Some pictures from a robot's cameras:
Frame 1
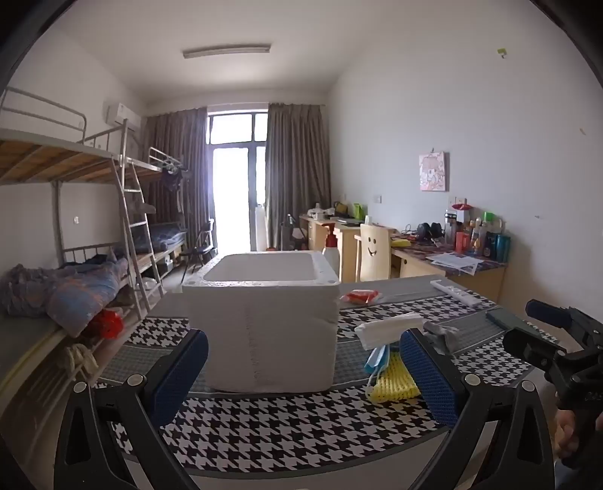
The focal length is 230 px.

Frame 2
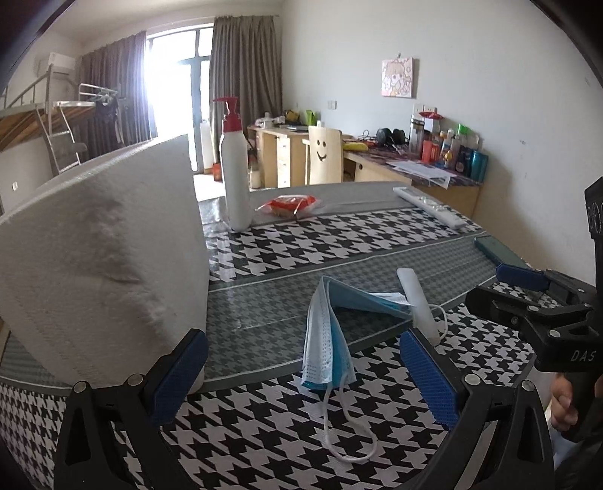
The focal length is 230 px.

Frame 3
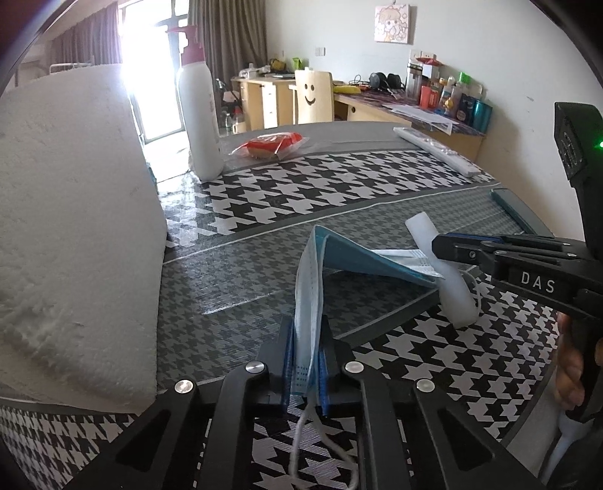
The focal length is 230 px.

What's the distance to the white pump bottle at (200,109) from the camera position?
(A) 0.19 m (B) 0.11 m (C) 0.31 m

A

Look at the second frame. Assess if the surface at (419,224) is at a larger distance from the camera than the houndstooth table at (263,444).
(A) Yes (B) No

A

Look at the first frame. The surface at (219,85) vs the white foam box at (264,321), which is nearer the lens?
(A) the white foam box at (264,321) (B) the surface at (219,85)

A

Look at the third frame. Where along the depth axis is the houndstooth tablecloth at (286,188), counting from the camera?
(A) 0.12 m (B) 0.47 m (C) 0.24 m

C

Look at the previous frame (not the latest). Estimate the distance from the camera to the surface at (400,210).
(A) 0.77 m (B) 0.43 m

B

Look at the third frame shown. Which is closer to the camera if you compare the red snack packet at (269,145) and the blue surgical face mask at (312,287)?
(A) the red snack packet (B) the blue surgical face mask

B

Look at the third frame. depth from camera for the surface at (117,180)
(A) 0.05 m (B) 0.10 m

B

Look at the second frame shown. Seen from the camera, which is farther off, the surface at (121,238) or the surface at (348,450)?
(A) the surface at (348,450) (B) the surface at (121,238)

A

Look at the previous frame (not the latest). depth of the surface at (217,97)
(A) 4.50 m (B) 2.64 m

B

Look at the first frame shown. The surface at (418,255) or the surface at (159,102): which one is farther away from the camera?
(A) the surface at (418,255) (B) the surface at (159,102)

B

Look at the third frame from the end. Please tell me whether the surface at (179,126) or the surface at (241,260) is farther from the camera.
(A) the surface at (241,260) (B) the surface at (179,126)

B

